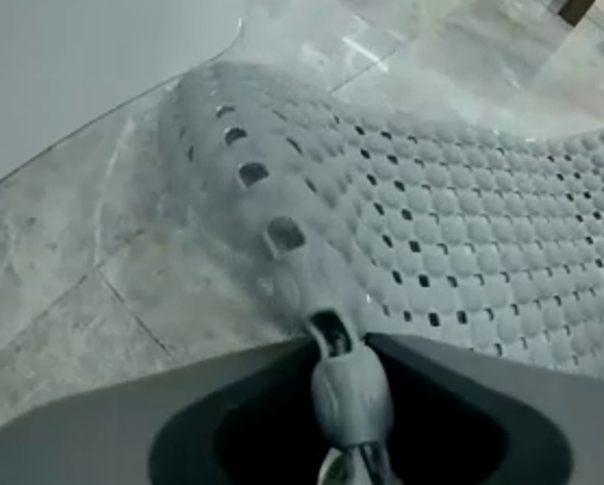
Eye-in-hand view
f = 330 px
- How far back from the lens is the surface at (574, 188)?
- approx. 26.7 centimeters
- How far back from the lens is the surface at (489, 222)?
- approx. 22.4 centimeters
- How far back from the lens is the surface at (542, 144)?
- approx. 29.8 centimeters
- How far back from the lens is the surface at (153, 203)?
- approx. 22.1 centimeters
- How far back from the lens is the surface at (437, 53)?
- approx. 36.5 centimeters
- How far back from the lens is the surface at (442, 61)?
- approx. 35.9 centimeters
